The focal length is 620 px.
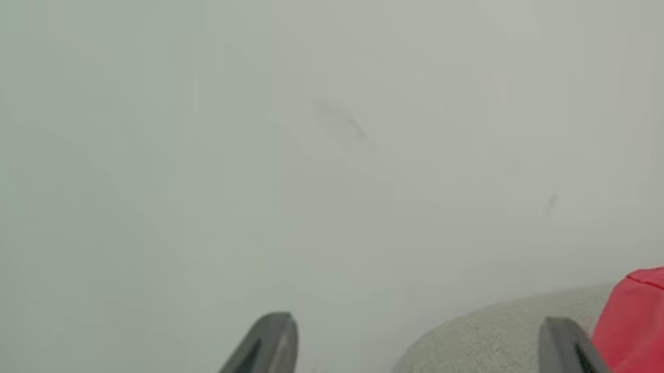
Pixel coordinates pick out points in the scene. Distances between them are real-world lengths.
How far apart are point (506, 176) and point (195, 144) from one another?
23.5 centimetres

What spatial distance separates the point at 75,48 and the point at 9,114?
0.066 m

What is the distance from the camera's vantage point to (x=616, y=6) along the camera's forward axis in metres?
0.447

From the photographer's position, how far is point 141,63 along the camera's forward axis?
1.490 feet

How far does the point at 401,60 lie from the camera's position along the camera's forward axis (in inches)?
18.01

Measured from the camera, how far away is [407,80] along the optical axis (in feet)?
1.512

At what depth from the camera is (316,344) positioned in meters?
0.525

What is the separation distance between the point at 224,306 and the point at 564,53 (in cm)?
33.1

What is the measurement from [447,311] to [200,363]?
21.5 centimetres

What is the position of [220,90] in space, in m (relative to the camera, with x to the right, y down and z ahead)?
(-0.077, -0.064, 0.460)

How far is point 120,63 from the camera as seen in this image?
45.4 centimetres

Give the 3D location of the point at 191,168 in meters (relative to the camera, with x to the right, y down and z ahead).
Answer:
(-0.103, -0.011, 0.477)

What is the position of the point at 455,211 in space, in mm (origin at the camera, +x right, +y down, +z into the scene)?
(97, 20, 493)

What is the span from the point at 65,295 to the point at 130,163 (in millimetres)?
122

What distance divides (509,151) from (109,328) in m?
0.350

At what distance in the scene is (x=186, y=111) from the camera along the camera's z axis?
0.465 m

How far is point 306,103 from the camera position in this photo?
464 millimetres

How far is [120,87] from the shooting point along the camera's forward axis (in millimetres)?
458
